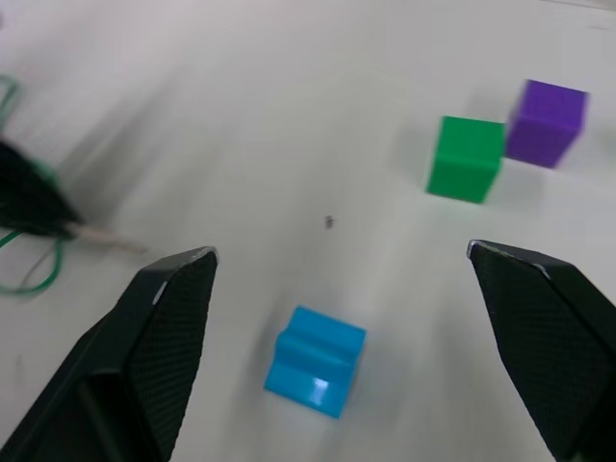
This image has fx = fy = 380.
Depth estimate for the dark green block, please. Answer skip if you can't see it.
approximately 17.2cm

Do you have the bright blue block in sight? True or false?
true

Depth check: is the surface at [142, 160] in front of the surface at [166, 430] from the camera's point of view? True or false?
false

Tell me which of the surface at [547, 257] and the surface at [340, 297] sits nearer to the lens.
the surface at [547, 257]

